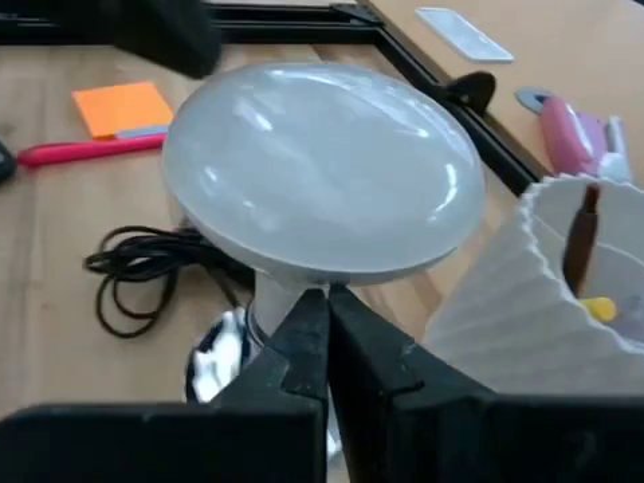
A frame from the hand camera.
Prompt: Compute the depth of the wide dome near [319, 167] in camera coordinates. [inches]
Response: 4.7 in

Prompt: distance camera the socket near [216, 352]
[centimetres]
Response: 23.6 cm

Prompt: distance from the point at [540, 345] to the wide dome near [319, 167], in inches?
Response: 4.9 in

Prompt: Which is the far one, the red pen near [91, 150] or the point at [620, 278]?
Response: The red pen near [91, 150]

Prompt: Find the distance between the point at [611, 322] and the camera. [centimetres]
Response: 16.9 cm

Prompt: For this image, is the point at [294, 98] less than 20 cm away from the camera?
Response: Yes

